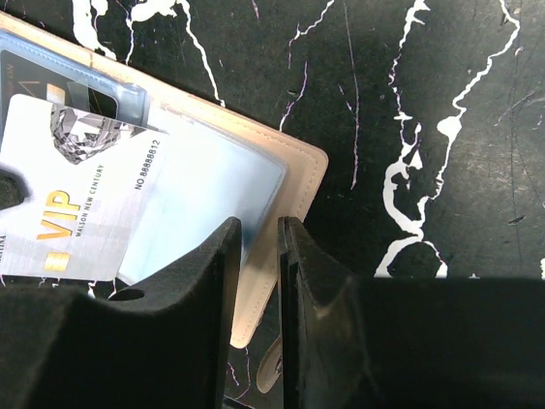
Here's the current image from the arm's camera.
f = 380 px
Query: Is the tan wallet at column 308, row 161 located at the right of the gripper, in this picture?
[A] Yes [B] No
Result: A
Query: Ignoring left-right and up-down, how far ahead of the fingers along the gripper's pointing direction is the dark VIP card at column 23, row 77?
[A] 21 centimeters [B] 5 centimeters [C] 8 centimeters [D] 13 centimeters
Result: B
Query: Is the dark VIP card at column 23, row 77 within 5 centimeters of the gripper's line of approach?
[A] No [B] Yes
Result: A
Query: Determine if the end effector, advanced 3.1 centimeters along its pointing direction, would still be short of the pale VIP card at column 86, row 167.
[A] Yes [B] No
Result: B
